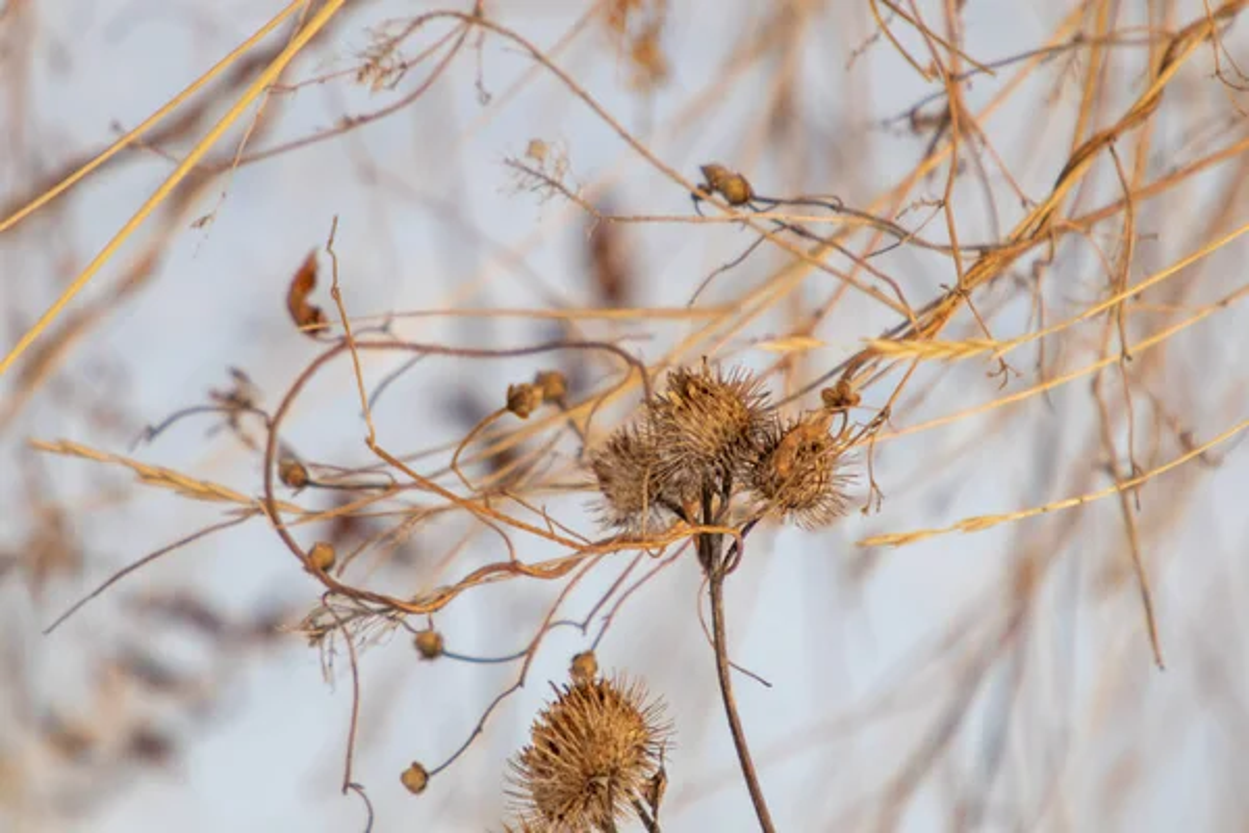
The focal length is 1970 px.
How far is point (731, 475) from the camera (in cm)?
33.4
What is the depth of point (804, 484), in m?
0.33
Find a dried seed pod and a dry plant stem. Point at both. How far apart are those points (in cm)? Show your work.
Dried seed pod: pixel (706, 430), depth: about 32.8 cm
Dry plant stem: pixel (733, 702), depth: about 30.7 cm
Offset in the image plane: about 4.2 cm
Depth offset = 32.8 - 30.7 = 2.1 cm
Distance = sqrt(offset in the image plane^2 + depth offset^2) = sqrt(4.2^2 + 2.1^2) = 4.7 cm
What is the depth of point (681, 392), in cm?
33.3
